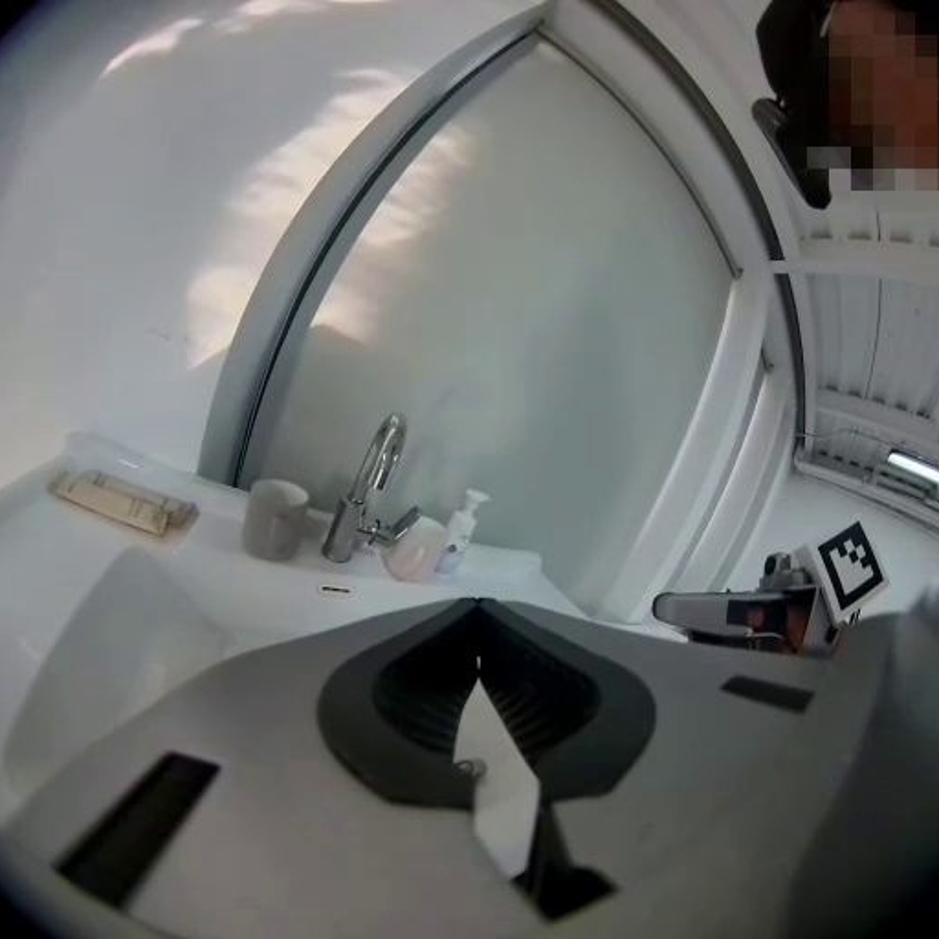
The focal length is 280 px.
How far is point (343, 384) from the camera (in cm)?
52.4
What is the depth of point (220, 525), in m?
0.33
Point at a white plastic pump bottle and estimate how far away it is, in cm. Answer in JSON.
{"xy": [463, 530], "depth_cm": 50.0}
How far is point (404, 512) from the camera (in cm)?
65.8
